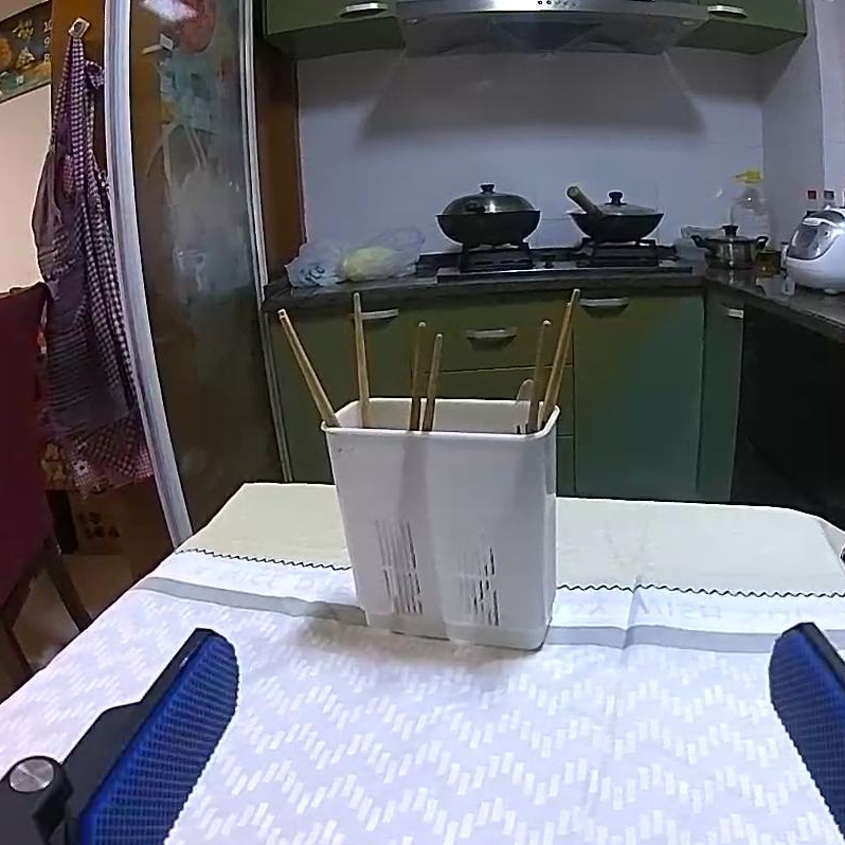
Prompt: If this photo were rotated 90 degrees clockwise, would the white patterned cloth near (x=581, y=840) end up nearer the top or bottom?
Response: bottom

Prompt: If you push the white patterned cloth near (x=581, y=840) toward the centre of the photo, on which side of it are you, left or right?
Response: right

